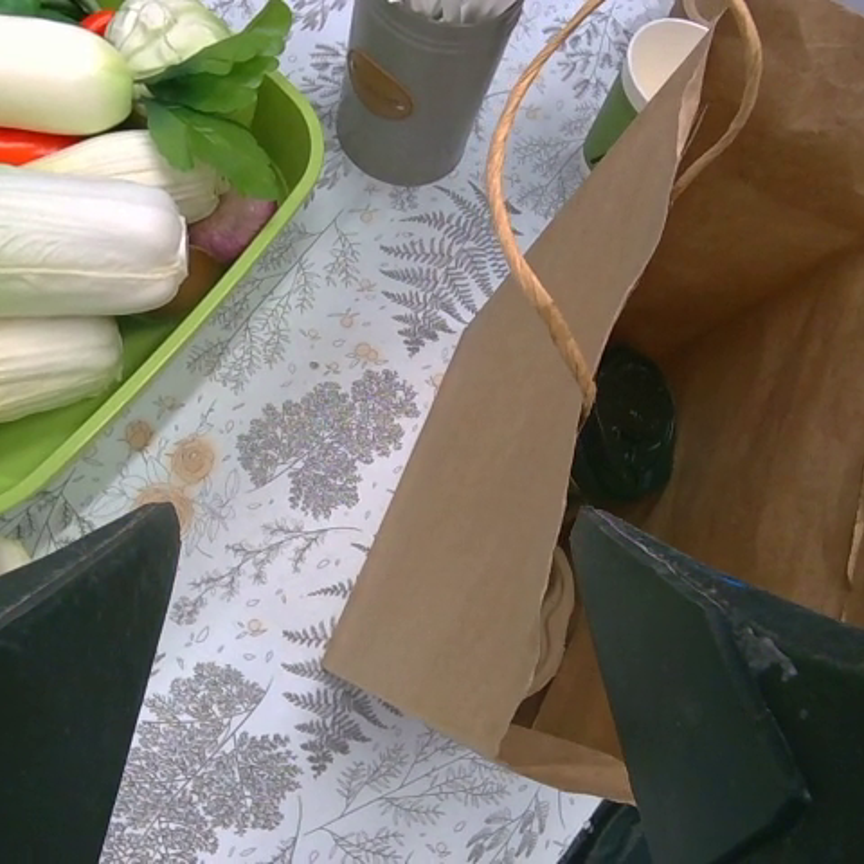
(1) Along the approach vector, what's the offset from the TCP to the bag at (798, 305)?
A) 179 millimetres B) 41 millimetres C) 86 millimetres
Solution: A) 179 millimetres
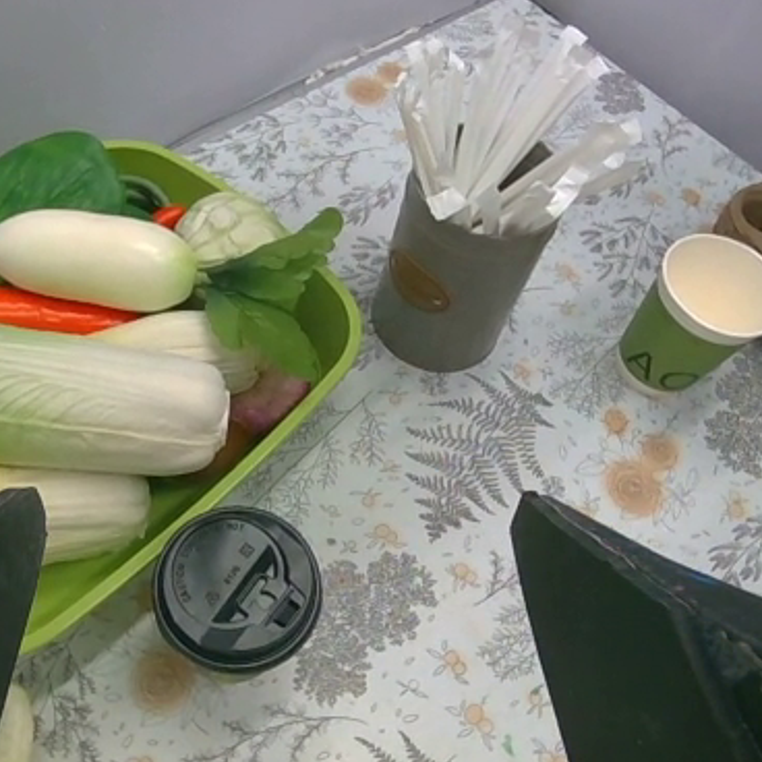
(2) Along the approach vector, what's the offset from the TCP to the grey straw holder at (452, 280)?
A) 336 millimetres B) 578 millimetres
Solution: A) 336 millimetres
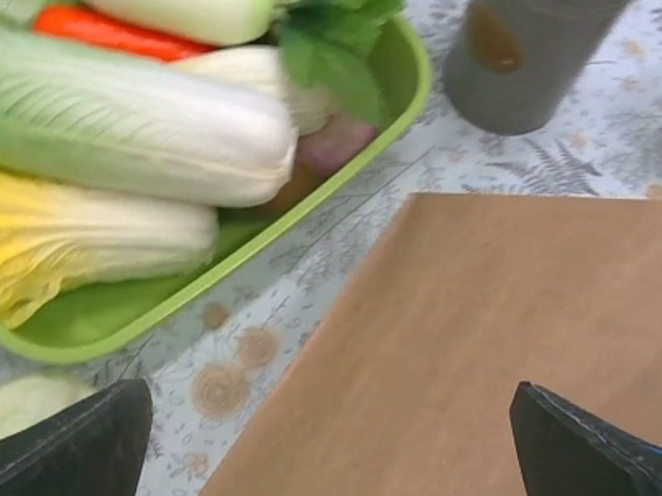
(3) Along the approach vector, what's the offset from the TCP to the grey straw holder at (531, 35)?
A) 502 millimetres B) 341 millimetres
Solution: B) 341 millimetres
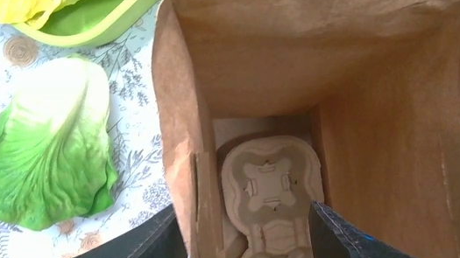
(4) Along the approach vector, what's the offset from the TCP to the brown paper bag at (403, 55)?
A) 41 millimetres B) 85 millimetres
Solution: B) 85 millimetres
